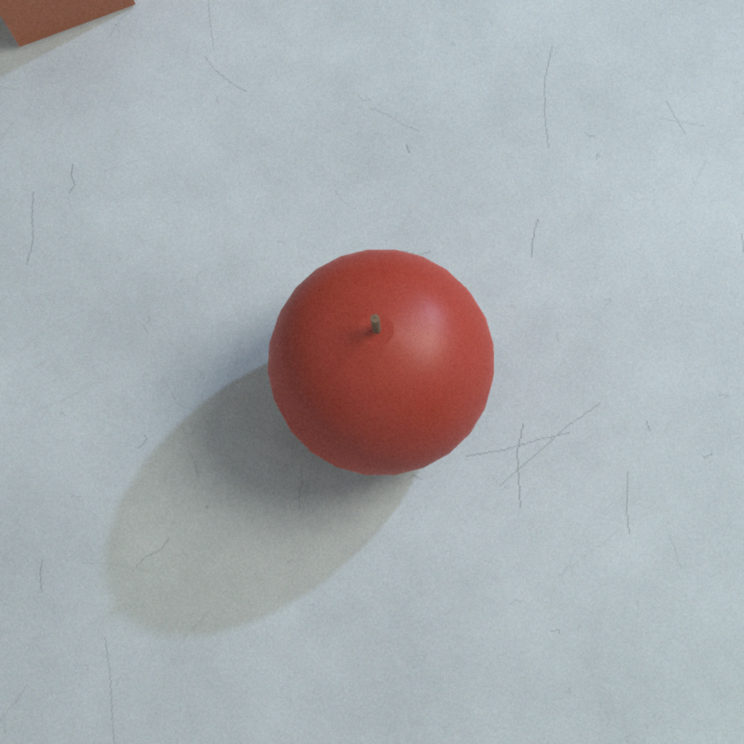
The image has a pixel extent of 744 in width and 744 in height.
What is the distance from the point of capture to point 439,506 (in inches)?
15.28

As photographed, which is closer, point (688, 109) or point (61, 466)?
point (61, 466)

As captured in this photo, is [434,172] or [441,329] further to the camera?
[434,172]

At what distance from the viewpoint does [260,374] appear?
404 millimetres

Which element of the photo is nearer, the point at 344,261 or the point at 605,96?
the point at 344,261

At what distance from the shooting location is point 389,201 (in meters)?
0.420

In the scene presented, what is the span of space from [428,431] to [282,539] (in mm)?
73

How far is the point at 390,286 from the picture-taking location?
1.127 feet

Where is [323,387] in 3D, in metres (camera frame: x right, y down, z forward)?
(-0.014, 0.005, 0.340)

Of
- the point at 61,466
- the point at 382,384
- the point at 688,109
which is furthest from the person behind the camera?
the point at 688,109

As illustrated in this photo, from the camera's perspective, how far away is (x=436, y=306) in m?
0.344

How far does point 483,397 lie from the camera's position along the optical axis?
35.6 centimetres

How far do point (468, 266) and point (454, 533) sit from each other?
9.3 centimetres

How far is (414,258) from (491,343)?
3.5 centimetres

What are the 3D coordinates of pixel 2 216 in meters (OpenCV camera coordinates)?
(-0.133, -0.056, 0.425)

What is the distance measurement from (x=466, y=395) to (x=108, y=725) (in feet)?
0.509

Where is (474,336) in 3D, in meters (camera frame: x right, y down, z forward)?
(0.030, -0.010, 0.348)

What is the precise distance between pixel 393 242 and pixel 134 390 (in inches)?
4.08

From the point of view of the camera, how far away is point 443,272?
0.357m

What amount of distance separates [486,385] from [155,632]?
13.4 centimetres

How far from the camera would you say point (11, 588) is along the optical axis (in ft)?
1.271

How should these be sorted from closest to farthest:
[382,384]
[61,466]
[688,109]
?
[382,384]
[61,466]
[688,109]

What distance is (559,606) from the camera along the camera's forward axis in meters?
0.377
